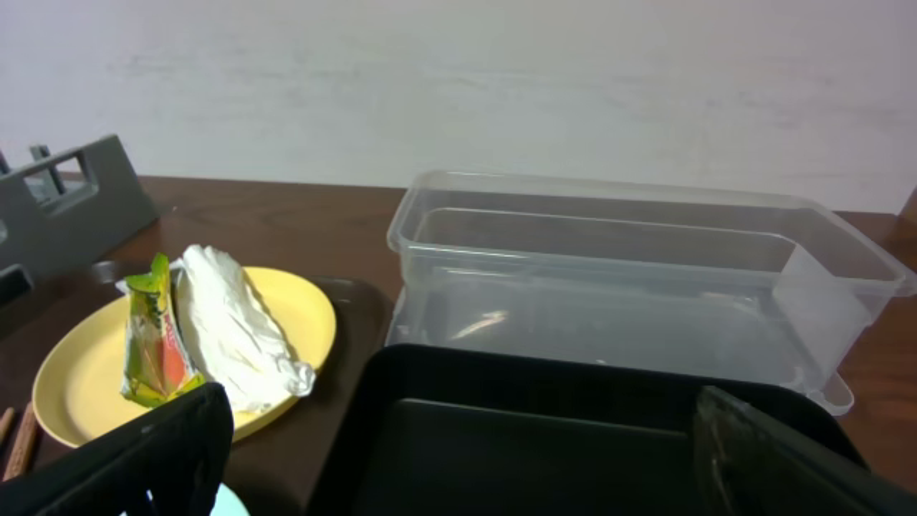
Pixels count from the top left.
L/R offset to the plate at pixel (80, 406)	left 23.8 centimetres
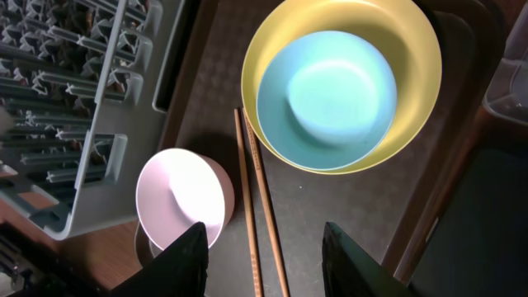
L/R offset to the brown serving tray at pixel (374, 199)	right 11.1 centimetres
